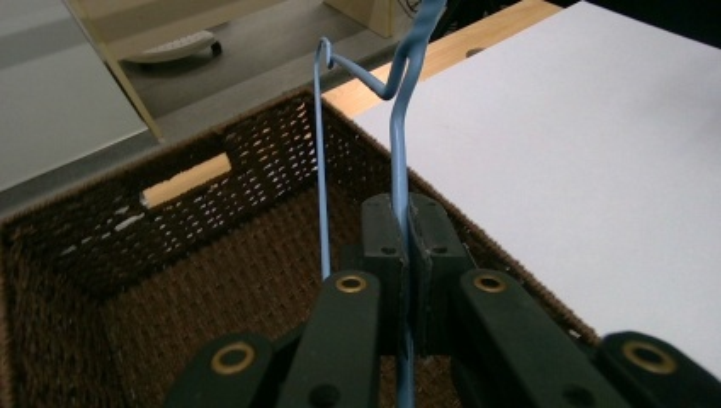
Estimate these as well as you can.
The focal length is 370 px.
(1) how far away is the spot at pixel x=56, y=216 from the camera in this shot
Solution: 27.7 cm
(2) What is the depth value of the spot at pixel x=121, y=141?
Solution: 133.7 cm
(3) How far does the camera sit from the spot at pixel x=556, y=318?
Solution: 20.5 cm
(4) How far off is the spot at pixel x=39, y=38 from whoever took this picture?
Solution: 103.1 cm
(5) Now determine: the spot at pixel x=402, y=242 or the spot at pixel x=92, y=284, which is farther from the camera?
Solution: The spot at pixel x=92, y=284
